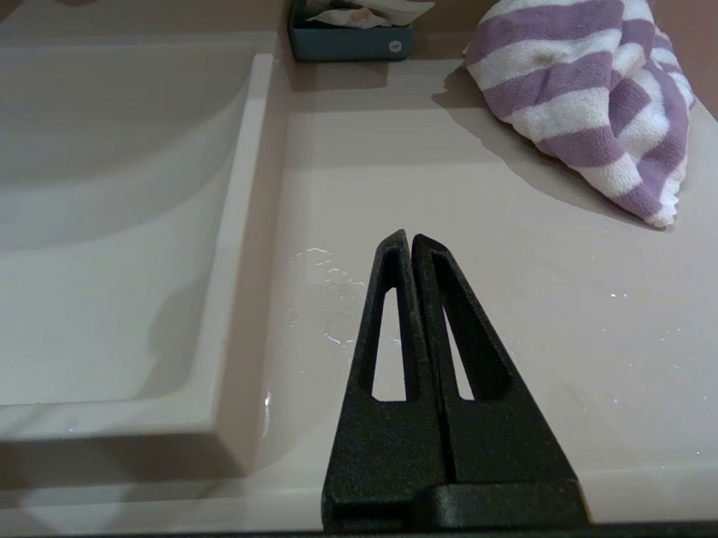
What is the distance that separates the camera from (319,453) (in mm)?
242

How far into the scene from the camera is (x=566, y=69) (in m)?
0.32

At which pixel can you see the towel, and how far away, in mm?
[586,98], 313 mm

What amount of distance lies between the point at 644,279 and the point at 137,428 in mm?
294

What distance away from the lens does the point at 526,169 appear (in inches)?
14.29

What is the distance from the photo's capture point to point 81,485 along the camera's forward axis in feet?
0.79

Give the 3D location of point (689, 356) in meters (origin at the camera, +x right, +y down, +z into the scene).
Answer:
(0.186, 0.049, 0.261)

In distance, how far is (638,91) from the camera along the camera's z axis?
12.81 inches

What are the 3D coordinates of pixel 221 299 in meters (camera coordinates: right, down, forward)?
(-0.071, 0.016, 0.252)

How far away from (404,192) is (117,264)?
0.717ft

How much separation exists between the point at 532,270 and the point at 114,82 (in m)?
0.35

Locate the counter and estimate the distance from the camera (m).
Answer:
(571, 299), 0.289 m

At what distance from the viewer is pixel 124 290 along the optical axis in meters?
0.34

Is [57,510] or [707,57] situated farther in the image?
[707,57]

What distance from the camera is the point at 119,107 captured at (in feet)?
1.32

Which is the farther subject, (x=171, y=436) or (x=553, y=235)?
(x=553, y=235)

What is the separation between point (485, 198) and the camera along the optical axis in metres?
0.35

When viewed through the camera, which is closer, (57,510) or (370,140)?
(57,510)

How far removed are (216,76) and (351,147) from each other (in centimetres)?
11.8
